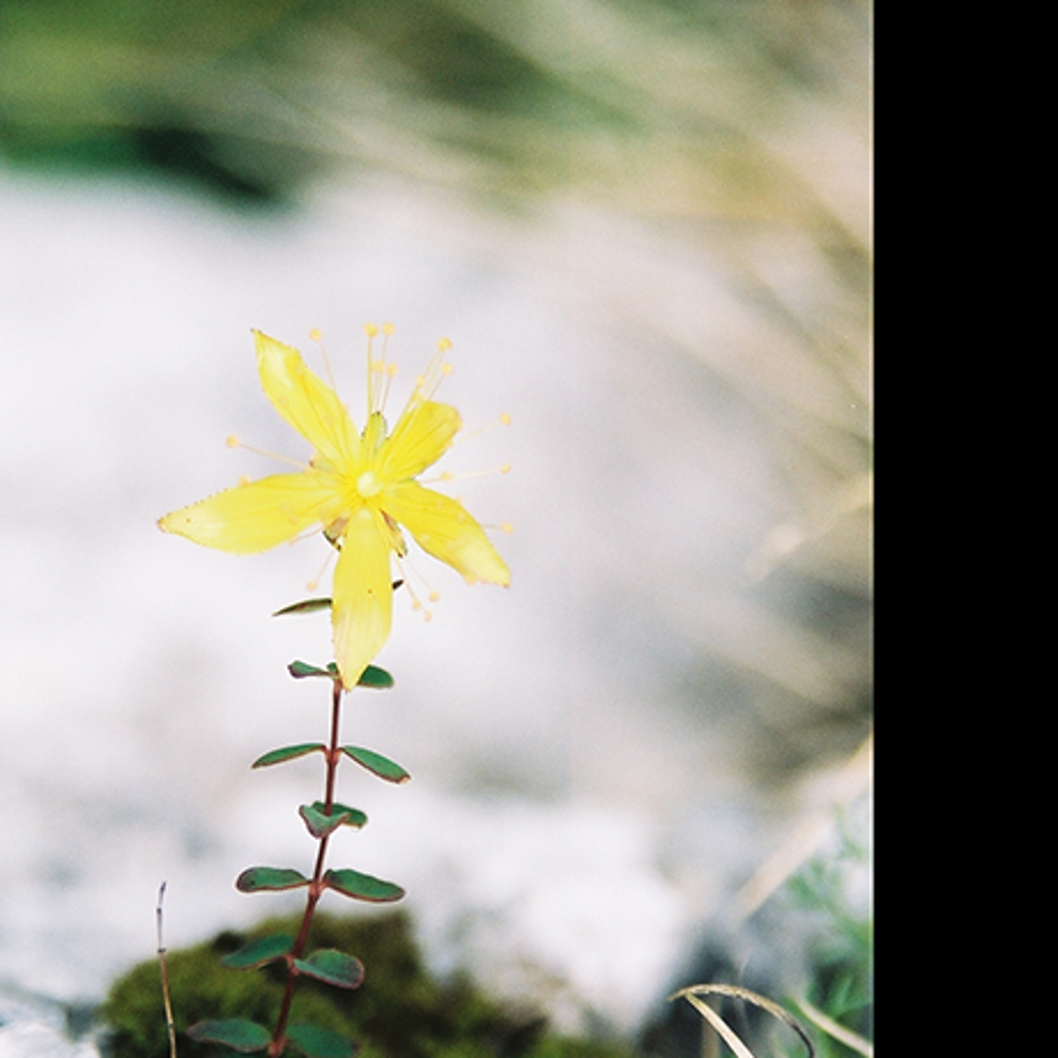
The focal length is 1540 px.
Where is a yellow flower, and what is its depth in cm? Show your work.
Pixel: (350, 497)
Edge pixels: (254, 336), (497, 585)
Apparent span = sqrt((497 - 254)^2 + (585 - 336)^2) = 348 px
Real span ≈ 2.6 cm
Depth = focal length * real span / apparent span = 1540 * 2.6 / 348 = 11.5 cm
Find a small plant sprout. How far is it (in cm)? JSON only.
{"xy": [364, 589], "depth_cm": 11.2}
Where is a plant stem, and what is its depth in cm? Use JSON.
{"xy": [304, 911], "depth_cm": 11.9}
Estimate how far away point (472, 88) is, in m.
0.14
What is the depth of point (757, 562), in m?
0.14
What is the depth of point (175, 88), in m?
0.14
